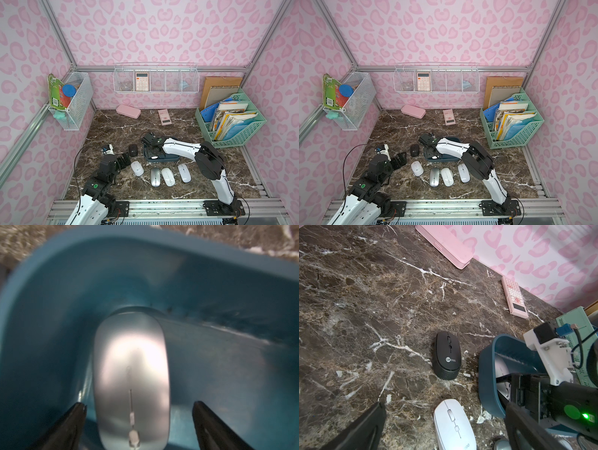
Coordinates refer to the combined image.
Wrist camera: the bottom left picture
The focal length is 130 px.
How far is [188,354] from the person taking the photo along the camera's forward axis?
0.115m

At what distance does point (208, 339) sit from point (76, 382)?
116mm

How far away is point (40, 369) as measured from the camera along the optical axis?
62 millimetres

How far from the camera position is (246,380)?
0.120 meters

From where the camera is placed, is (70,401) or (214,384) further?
(214,384)

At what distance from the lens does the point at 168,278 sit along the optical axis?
0.222 ft

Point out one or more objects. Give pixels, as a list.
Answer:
- storage box (37, 303)
- silver mouse (129, 361)

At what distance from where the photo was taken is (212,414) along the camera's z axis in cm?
8.2

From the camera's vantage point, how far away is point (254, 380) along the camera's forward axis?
4.76 inches

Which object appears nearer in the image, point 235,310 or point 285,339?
point 235,310

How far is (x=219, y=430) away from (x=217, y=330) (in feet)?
0.238

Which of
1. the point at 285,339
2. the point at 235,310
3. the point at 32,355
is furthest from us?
the point at 285,339

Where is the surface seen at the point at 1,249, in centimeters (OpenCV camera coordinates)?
(-13.4, -7.4, 10.0)

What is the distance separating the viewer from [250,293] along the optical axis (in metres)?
0.066

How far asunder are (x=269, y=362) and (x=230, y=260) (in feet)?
0.372

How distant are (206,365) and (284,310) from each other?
60 mm

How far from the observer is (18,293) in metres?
0.044

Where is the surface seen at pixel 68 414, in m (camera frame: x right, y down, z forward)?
(-0.051, 0.045, 0.074)
